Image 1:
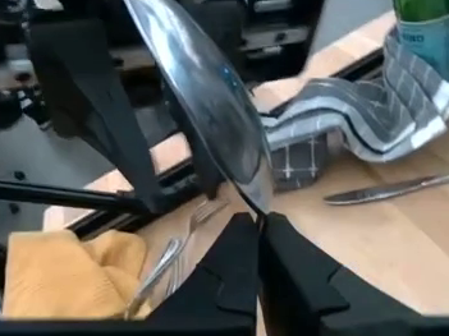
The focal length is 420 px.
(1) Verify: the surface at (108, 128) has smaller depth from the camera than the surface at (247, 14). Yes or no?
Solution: Yes.
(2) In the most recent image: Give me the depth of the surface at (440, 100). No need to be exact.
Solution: 17 inches.
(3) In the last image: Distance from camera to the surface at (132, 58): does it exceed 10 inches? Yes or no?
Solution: No.
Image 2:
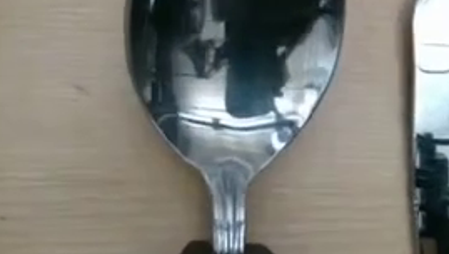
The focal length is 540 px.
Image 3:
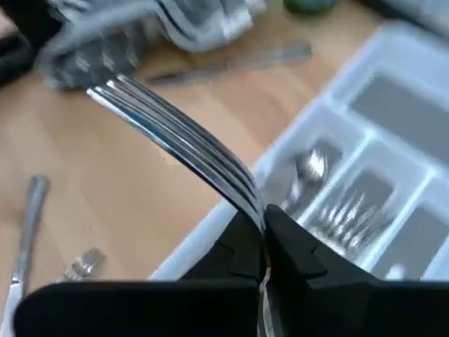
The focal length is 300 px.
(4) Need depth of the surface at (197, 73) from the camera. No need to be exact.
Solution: 16 inches.
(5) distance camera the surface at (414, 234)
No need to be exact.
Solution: 11 inches.
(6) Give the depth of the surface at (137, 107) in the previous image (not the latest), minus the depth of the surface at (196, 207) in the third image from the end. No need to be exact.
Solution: -19 inches.
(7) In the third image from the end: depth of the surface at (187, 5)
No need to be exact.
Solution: 7 inches.
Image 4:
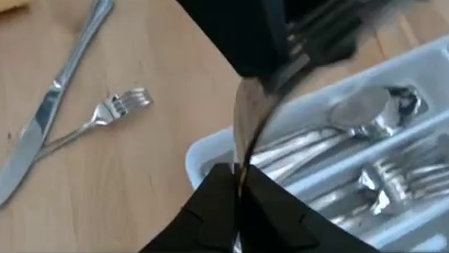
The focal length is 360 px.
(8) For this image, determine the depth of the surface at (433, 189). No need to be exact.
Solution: 12 inches.
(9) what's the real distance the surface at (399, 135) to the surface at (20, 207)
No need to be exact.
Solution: 13 inches.
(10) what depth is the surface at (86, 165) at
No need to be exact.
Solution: 12 inches.
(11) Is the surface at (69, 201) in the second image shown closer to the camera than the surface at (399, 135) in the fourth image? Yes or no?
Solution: Yes.
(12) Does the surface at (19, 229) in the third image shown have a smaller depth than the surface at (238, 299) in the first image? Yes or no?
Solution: No.
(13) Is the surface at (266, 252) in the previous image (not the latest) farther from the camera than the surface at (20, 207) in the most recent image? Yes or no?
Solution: No.
